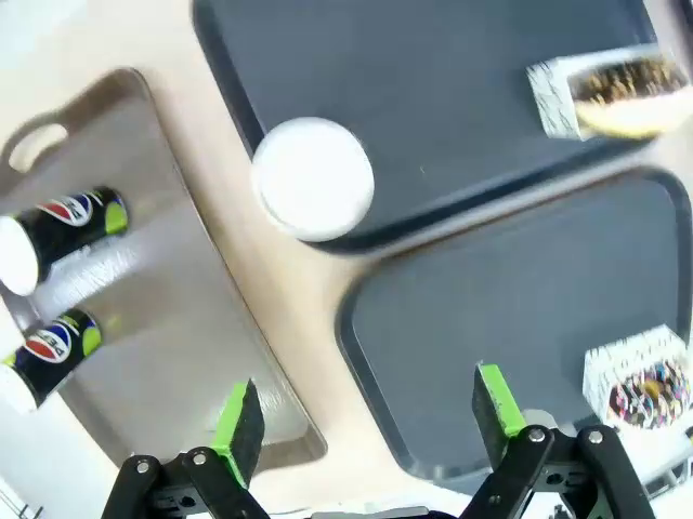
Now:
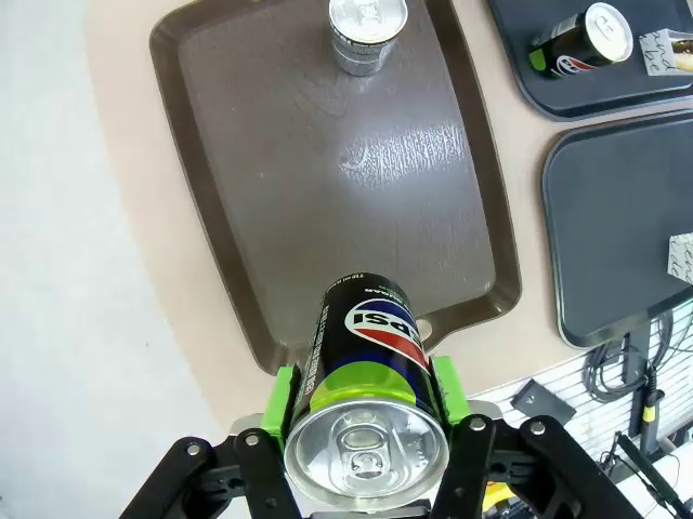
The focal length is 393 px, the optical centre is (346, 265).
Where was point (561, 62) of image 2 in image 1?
hidden
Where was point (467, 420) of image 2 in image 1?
on the gripper
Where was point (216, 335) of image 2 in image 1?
[97, 441]
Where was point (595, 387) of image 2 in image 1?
hidden
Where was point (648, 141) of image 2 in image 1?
[539, 241]
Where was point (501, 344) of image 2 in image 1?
[340, 473]
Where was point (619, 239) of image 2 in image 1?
hidden
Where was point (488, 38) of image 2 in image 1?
[245, 156]
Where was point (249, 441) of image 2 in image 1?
on the gripper
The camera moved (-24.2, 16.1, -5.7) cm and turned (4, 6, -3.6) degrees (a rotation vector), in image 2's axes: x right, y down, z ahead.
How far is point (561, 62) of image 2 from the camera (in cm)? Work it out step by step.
Match in image 1: hidden, so can't triangulate
Estimated depth: about 28.7 cm
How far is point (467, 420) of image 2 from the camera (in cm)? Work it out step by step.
Match in image 1: it moves with the camera, so can't triangulate
Estimated depth: about 10.5 cm
